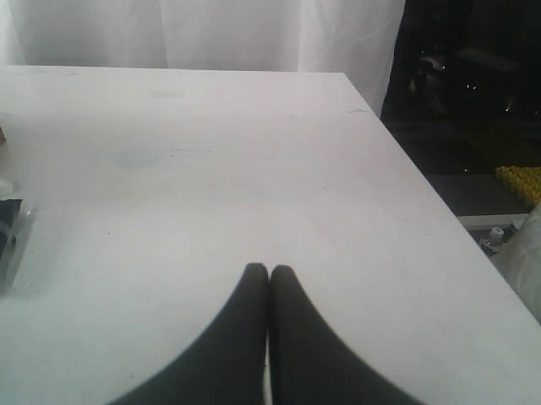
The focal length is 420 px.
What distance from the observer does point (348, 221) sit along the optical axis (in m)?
0.405

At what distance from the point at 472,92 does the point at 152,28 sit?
189.5 cm

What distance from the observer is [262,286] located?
10.1 cm

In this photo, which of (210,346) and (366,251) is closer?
(210,346)

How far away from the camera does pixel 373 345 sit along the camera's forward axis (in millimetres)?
294

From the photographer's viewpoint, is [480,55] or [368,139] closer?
[368,139]

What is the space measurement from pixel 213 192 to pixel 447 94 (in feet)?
6.578

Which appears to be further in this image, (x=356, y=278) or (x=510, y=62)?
(x=510, y=62)

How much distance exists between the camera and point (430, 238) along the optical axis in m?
0.391

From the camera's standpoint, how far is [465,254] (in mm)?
375

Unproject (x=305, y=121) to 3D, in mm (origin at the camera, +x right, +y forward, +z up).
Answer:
(51, 578, 86)

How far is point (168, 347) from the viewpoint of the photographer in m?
0.287

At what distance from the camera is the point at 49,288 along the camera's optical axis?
0.321 meters

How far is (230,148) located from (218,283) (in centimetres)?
21.4

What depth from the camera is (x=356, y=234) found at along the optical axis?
1.282 feet

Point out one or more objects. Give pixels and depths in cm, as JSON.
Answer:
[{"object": "table", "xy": [210, 186], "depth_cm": 44.2}]

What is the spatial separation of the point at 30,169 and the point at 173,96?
238mm

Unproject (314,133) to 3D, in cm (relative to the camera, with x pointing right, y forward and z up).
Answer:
(6.1, 55.1, 6.6)
